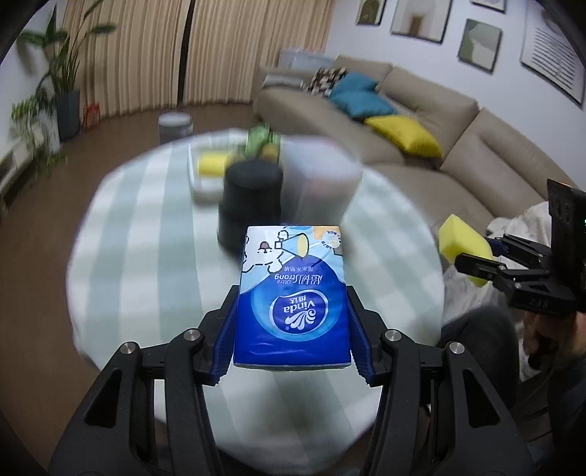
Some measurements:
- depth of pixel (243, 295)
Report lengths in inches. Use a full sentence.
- From the lens, pixel (243, 295) is about 3.7 inches away.
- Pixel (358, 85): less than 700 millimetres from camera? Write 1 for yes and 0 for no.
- 0
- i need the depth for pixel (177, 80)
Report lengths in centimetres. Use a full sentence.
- The z-distance from the camera to pixel (177, 80) is 200.6 centimetres.
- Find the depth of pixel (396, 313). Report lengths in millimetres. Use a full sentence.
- Looking through the camera, pixel (396, 313) is about 271 millimetres away.
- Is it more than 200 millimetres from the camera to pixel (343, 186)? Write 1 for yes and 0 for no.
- 1
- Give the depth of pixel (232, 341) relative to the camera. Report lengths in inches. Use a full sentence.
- The camera is separated from pixel (232, 341) by 3.3 inches.
